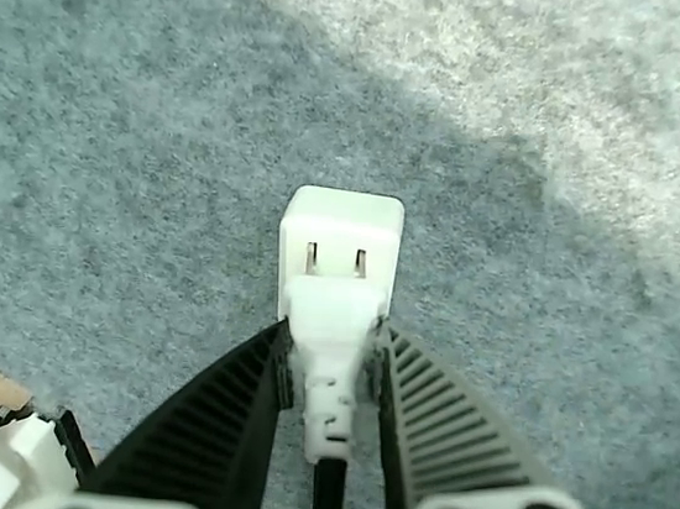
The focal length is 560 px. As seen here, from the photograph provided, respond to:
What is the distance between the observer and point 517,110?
0.321 feet

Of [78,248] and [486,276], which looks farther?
[78,248]

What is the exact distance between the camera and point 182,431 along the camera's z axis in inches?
3.72

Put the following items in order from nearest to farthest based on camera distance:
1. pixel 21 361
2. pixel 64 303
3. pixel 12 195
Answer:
pixel 12 195 → pixel 64 303 → pixel 21 361

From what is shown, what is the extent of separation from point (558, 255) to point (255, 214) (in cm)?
6.7

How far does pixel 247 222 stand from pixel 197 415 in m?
0.05

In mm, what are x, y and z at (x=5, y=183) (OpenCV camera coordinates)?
(-93, -20, 155)

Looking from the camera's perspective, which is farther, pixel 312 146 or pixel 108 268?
pixel 108 268

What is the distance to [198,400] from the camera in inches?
4.06

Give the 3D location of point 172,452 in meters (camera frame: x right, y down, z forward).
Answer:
(-0.027, 0.032, 0.090)

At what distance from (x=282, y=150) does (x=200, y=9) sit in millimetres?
31

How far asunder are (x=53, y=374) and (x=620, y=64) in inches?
8.17

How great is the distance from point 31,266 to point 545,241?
0.496ft

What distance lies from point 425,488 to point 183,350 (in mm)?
110

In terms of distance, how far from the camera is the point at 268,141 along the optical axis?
0.388ft

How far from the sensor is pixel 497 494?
0.08m

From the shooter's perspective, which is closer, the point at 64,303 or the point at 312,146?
the point at 312,146

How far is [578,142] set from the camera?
0.320ft

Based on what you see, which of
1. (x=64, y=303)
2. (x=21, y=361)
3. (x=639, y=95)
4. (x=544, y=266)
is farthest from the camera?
(x=21, y=361)

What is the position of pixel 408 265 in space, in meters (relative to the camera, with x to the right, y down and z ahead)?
(0.015, 0.002, 0.125)

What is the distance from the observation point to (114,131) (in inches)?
5.19

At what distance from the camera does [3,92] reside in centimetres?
13.6

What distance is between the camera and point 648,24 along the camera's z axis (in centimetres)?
8.5
